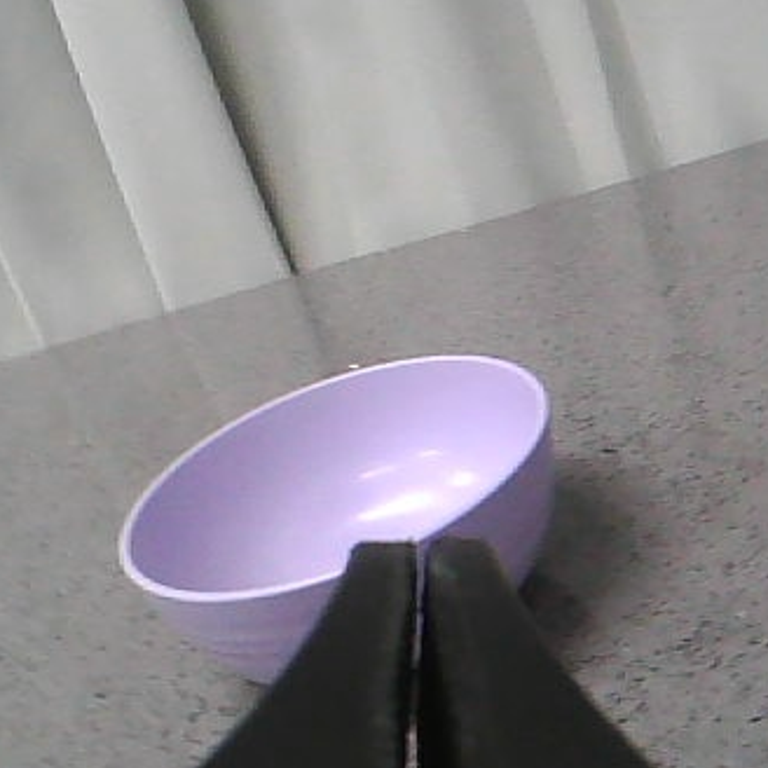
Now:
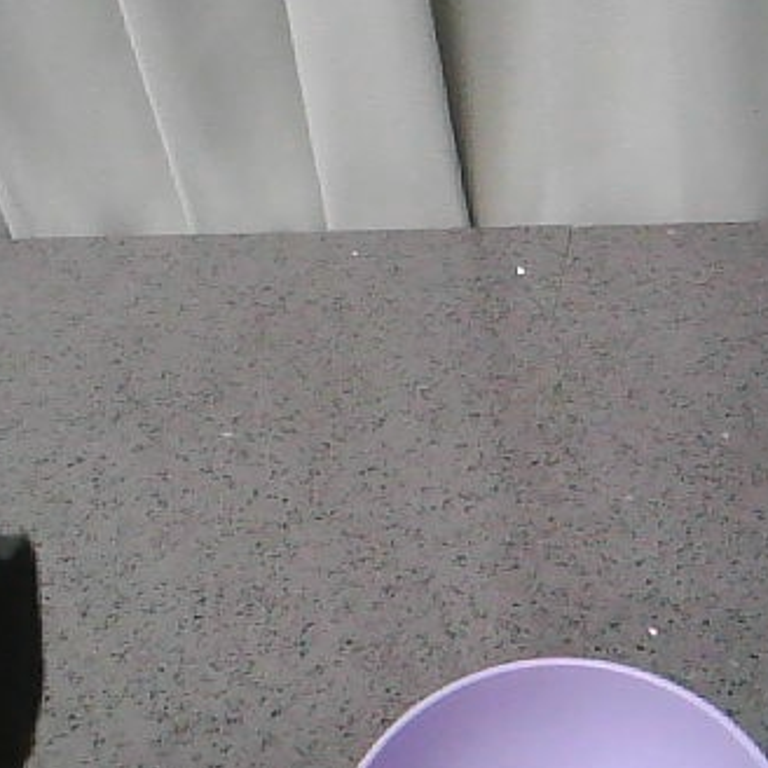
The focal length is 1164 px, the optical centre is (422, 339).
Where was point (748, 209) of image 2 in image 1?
[525, 199]
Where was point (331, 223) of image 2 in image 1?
[168, 303]
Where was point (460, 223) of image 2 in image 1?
[284, 274]
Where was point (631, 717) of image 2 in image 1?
[406, 393]
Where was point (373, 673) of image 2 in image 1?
hidden
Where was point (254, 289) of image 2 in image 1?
[99, 361]
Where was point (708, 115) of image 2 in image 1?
[469, 125]
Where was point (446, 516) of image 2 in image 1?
hidden
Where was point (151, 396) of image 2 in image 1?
[2, 443]
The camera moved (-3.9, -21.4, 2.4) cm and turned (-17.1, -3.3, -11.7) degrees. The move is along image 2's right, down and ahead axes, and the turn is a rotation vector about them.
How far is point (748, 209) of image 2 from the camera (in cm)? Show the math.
Match in image 1: (525, 199)
Lens distortion: small
Corrected for the turn = (525, 199) rotated by (17.1, 3.3, 11.7) degrees = (671, -144)
Shift in y = -144 - 209 = -353 px
Pixels from centre = -144 - 339 = -483 px
Depth = (focal length * move down - pixels from centre * move ahead) / shift = (1164 * (-21.4) - (-483) * 2.4) / (-353) = (-24909.6 - (-1159.2)) / (-353) = -23750.4 / (-353) = 67.3 cm
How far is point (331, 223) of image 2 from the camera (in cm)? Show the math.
Match in image 1: (168, 303)
Lens distortion: small
Corrected for the turn = (168, 303) rotated by (17.1, 3.3, 11.7) degrees = (274, -102)
Shift in y = -102 - 223 = -325 px
Pixels from centre = -102 - 339 = -441 px
Depth = (focal length * move down - pixels from centre * move ahead) / shift = (1164 * (-21.4) - (-441) * 2.4) / (-325) = (-24909.6 - (-1058.4)) / (-325) = -23851.2 / (-325) = 73.4 cm
